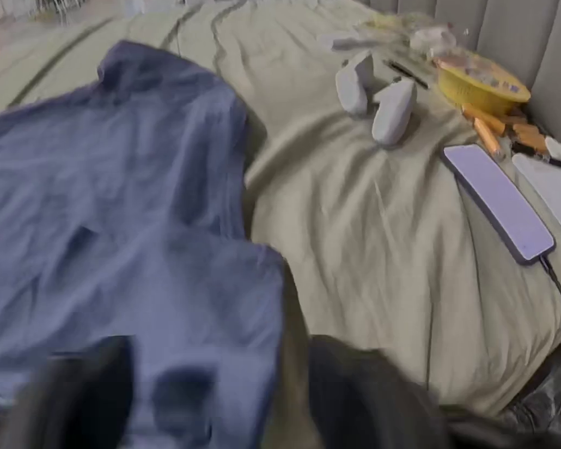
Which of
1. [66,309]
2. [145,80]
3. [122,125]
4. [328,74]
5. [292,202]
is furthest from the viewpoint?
[328,74]

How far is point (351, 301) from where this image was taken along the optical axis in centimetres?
21.1

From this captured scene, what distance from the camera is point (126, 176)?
0.871 feet

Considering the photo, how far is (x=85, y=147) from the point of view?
0.292 metres

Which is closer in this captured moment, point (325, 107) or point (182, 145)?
point (182, 145)

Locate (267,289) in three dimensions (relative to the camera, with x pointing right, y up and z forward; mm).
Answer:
(-8, -41, 195)

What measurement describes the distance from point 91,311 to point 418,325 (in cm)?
22.7

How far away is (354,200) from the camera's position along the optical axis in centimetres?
27.2

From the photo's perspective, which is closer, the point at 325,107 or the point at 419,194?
the point at 419,194

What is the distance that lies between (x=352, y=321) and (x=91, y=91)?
0.420m

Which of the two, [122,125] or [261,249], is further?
[122,125]

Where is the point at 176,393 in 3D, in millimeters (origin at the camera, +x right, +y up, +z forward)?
(-53, -94, 148)

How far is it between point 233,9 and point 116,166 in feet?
2.339

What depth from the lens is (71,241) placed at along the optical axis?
8.35 inches

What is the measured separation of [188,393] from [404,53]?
66.5 cm

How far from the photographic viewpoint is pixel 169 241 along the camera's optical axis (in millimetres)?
206

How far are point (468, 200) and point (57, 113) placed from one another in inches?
20.61

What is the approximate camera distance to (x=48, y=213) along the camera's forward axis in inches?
8.97

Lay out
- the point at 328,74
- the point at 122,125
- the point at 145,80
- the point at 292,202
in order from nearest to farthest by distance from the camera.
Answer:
the point at 292,202 → the point at 122,125 → the point at 145,80 → the point at 328,74

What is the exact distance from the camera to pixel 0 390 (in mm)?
128

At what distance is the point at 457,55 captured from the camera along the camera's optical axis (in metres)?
0.440

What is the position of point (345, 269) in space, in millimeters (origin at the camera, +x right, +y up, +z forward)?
(48, -33, 226)

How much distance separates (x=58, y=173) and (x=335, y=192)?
0.281m
